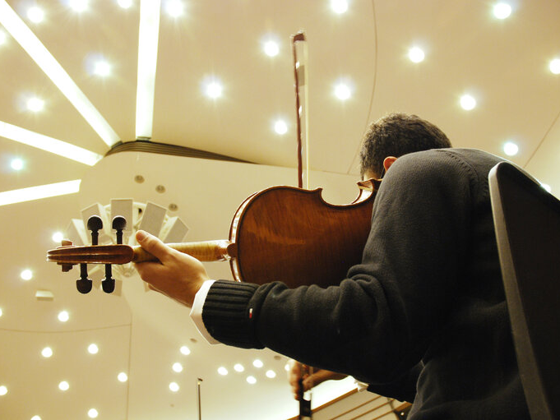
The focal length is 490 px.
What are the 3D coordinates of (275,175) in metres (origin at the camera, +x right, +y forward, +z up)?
(-0.06, 6.57, 0.46)

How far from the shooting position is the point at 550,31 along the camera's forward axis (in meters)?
4.96

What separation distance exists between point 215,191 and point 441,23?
351 centimetres

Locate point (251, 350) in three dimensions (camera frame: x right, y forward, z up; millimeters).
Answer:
(-498, 8483, -2432)

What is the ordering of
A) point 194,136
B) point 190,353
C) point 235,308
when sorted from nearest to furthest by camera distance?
point 235,308
point 194,136
point 190,353

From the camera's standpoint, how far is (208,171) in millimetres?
6513

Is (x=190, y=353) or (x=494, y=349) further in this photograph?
(x=190, y=353)

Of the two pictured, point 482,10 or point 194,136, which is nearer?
point 482,10

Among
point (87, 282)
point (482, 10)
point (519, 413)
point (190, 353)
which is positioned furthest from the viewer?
point (190, 353)

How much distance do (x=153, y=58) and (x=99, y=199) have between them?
93.7 inches

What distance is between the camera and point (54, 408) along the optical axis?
975cm

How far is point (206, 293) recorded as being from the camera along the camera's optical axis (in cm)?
104

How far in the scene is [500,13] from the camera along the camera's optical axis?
193 inches

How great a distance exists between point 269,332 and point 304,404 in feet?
4.04

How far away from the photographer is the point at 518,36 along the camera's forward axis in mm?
5014

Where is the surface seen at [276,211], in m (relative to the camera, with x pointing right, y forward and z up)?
(-0.01, 1.38, 0.00)

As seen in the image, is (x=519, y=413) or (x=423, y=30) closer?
(x=519, y=413)

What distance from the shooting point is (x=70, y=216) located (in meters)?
7.56

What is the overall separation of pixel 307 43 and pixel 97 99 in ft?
9.00

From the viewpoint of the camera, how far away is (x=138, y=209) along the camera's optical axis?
663cm

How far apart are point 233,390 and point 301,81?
6979mm

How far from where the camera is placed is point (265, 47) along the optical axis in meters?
5.39

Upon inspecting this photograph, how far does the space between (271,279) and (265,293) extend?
0.87ft
